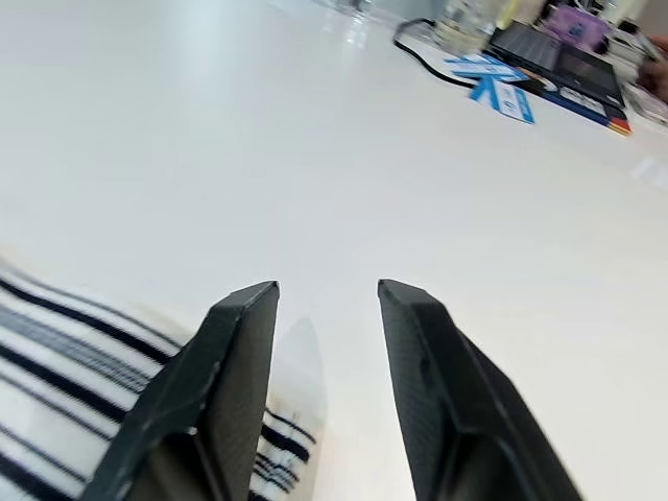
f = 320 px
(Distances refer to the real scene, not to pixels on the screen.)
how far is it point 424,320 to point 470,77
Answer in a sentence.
I get 45.7 cm.

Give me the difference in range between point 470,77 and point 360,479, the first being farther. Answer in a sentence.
Point 470,77 is 30.5 cm farther back.

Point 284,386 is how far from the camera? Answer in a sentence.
The camera is 11.9 cm from point 284,386.

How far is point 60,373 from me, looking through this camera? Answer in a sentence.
Point 60,373 sits about 10.0 cm away.

